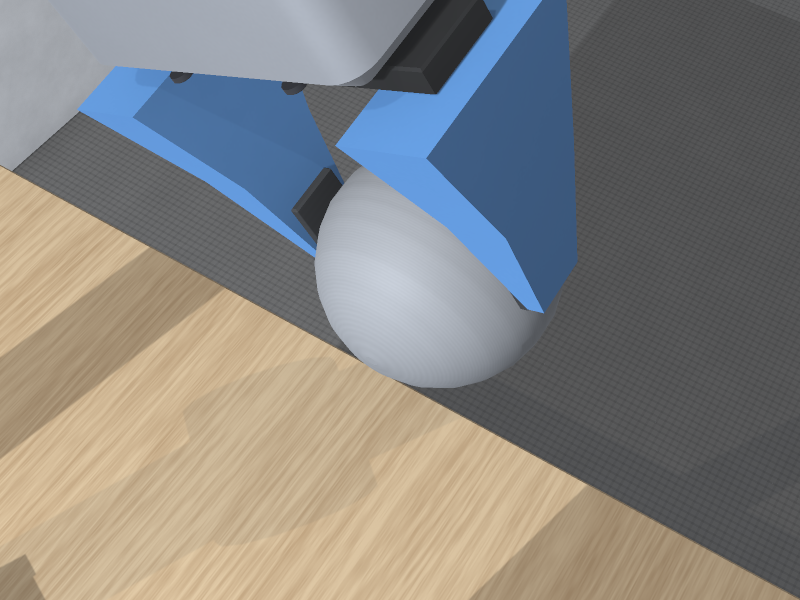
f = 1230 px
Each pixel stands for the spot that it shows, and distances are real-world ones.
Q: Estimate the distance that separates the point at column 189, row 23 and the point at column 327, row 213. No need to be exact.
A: It's about 0.07 m.
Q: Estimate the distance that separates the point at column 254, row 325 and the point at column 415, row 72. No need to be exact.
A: It's about 0.49 m.
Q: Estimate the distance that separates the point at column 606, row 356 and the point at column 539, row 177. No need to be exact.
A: It's about 1.39 m.
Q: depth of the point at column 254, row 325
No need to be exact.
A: About 0.68 m from the camera.
